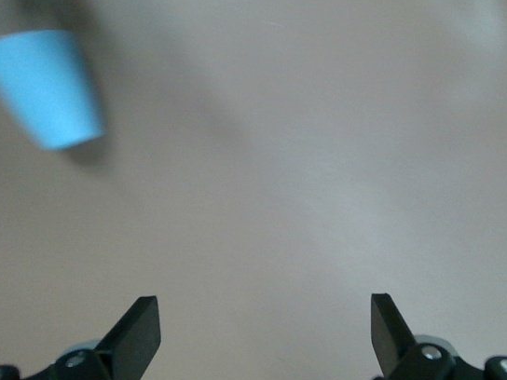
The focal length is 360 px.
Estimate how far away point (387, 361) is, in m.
0.12
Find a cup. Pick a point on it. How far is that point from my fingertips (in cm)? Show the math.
Where the fingertips would meet: at (265, 300), depth ~ 16.4 cm
Cup: at (45, 84), depth ~ 34.7 cm
Forward = object depth - fingertip depth = 34.7 - 16.4 = 18.3 cm
Right of the fingertips ~ -22.6 cm
Down from the fingertips ~ -14.2 cm
Straight-line distance = sqrt(forward**2 + right**2 + down**2) = sqrt(18.3**2 + (-22.6)**2 + (-14.2)**2) = 32.4 cm
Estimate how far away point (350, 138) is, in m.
0.44
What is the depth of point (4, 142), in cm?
40.0
